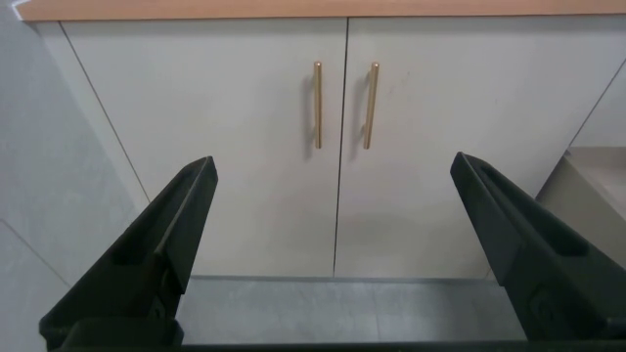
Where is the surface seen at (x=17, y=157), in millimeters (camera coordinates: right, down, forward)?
(-394, -31, 413)

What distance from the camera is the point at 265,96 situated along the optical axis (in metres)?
0.488

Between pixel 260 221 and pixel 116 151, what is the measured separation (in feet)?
1.020

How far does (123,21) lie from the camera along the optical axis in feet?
1.370

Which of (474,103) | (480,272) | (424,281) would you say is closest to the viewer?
(474,103)

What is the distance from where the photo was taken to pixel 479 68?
0.448 meters

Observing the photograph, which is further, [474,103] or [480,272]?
[480,272]

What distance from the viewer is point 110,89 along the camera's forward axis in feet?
1.601

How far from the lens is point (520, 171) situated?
57.6cm

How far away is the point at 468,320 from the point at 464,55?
0.748 meters

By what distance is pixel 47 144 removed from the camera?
457mm

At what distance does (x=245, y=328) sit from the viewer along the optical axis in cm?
86.0

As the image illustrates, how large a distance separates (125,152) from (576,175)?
2.656ft

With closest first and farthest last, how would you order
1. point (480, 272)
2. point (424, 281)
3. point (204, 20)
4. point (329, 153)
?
point (204, 20) → point (329, 153) → point (480, 272) → point (424, 281)

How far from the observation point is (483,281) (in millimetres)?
938

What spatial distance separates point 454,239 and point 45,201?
0.780 metres

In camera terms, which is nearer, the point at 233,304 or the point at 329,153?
the point at 329,153

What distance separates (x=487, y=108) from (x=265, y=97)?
35.1cm

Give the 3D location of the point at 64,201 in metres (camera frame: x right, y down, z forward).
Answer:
(-0.390, 0.034, 0.488)

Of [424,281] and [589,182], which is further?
[424,281]

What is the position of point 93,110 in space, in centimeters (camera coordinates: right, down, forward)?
(-36.3, -11.6, 51.7)

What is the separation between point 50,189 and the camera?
46.3 centimetres

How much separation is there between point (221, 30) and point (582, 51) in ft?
1.642
